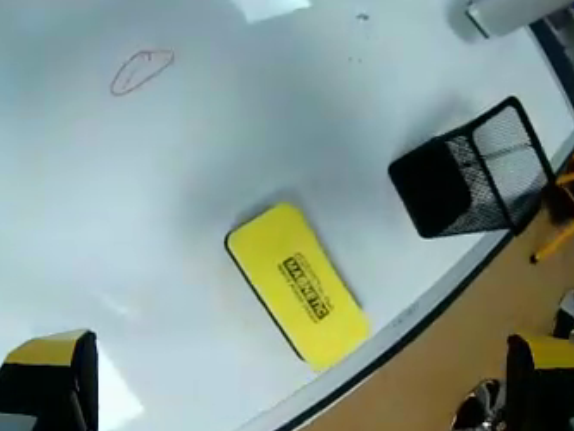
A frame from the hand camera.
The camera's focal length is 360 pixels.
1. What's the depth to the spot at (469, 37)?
roughly 13.9 inches
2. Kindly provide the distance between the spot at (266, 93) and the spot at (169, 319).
roughly 6.9 inches
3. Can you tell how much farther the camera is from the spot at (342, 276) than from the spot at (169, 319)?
roughly 1.6 inches
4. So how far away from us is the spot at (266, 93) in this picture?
roughly 10.4 inches
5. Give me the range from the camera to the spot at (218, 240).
roughly 9.4 inches
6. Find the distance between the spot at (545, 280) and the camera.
roughly 57.4 inches
